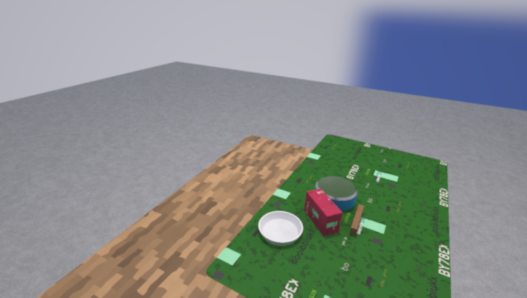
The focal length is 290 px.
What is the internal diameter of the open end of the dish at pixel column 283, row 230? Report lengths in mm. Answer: 74 millimetres.
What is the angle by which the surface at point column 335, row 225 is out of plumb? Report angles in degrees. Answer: 0 degrees.
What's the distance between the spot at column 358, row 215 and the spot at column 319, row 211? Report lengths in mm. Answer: 83 millimetres.
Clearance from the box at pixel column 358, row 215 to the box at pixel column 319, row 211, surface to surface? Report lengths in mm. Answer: 18 millimetres.
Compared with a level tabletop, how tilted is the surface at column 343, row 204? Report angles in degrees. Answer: 90 degrees.
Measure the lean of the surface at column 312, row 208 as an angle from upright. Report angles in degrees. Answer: 0 degrees.
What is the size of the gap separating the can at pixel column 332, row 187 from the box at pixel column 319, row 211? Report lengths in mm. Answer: 5 millimetres.
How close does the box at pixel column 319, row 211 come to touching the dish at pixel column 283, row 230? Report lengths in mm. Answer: 29 millimetres.
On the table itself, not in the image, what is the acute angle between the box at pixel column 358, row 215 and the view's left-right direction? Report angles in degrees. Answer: 63 degrees.
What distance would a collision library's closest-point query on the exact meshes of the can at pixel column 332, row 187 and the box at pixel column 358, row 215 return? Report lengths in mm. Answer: 10 millimetres.
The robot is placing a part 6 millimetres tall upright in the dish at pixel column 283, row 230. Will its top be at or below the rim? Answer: Yes.
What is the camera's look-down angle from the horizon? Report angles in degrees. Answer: 28 degrees.
